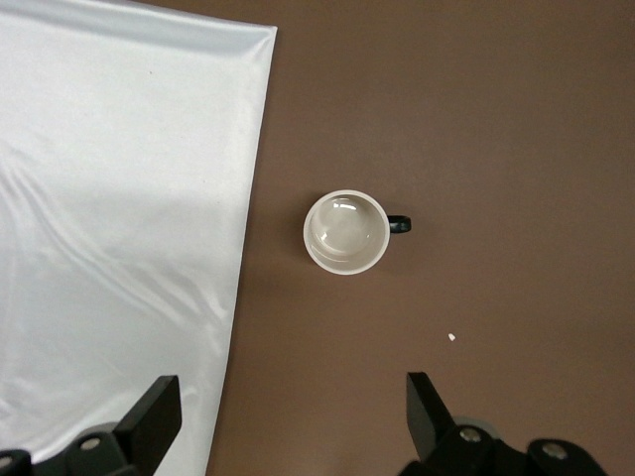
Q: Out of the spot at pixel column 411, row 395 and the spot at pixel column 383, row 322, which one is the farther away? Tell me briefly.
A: My answer is the spot at pixel column 383, row 322.
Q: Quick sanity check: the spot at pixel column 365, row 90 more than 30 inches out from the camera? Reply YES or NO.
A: NO
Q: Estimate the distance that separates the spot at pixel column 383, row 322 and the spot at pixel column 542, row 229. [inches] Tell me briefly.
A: Straight line: 9.6 inches.
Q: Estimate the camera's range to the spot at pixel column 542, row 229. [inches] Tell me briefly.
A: 19.8 inches from the camera.
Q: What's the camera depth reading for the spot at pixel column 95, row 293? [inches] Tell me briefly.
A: Looks like 20.5 inches.
